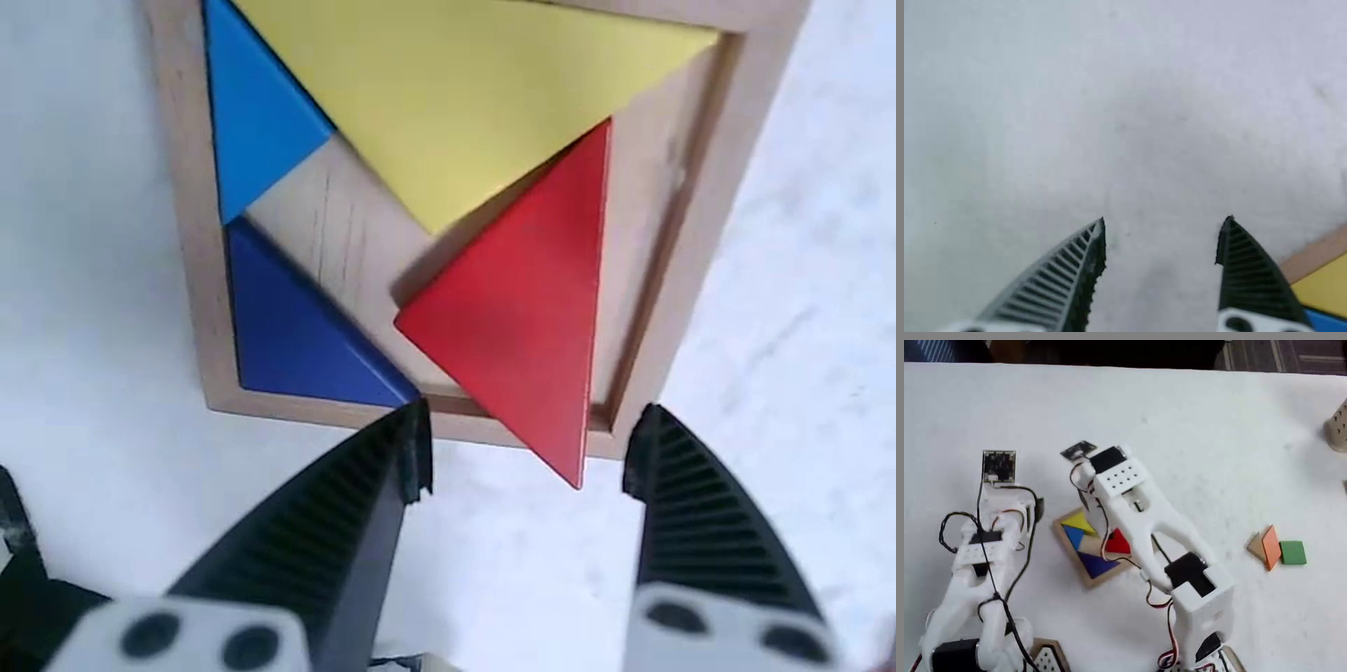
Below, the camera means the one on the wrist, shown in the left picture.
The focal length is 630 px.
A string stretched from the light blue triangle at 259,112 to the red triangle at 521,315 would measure 7.4cm.
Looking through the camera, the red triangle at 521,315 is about 15.5cm away.
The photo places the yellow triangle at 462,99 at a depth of 12.7cm.
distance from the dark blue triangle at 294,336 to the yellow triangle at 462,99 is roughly 7.7cm
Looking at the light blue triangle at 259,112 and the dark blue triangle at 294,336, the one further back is the dark blue triangle.
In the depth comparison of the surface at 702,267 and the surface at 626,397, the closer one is the surface at 702,267.
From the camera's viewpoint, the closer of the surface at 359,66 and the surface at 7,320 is the surface at 359,66.
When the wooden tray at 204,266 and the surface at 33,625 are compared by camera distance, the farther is the surface at 33,625.
